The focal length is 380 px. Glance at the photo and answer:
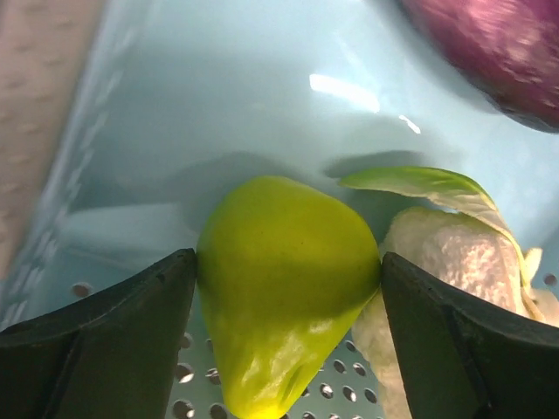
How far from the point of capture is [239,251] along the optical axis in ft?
0.422

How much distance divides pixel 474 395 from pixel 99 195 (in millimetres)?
151

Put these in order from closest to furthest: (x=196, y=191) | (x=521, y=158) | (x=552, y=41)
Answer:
(x=552, y=41)
(x=196, y=191)
(x=521, y=158)

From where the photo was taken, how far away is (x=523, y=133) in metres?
0.194

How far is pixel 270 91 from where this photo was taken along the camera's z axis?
15.3cm

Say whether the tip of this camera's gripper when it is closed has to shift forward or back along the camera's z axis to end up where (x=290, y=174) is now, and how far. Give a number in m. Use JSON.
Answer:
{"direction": "forward", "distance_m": 0.027}

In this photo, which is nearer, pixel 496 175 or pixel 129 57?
pixel 129 57

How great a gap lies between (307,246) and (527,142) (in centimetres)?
15.1

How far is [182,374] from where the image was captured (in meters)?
0.159

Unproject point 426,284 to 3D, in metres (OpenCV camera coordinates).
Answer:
(0.041, 0.021, 0.104)

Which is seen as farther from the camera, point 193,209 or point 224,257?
point 193,209

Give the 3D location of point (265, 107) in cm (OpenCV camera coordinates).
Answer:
(-0.5, -4.2, 15.6)

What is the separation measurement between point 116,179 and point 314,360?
0.107 metres

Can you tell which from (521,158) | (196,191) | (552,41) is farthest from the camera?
(521,158)

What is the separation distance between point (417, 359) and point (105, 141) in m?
0.135

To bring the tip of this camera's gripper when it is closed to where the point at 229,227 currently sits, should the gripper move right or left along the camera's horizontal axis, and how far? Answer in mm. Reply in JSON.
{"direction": "left", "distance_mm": 21}

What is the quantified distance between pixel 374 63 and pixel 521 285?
115 millimetres

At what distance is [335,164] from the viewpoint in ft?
0.587

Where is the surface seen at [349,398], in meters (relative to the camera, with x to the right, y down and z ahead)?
(0.037, 0.099, 0.195)

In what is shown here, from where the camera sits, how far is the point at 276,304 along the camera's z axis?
0.411 ft

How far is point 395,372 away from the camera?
15.8 centimetres

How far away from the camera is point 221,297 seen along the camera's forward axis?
13.1cm

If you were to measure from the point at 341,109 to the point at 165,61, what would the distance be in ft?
0.242

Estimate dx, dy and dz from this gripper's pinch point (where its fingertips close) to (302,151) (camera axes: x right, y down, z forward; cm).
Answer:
(0.8, -4.5, 2.2)

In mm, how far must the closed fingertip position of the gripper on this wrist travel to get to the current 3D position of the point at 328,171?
53

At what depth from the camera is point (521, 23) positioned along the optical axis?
0.121 metres

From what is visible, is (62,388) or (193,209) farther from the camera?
(193,209)
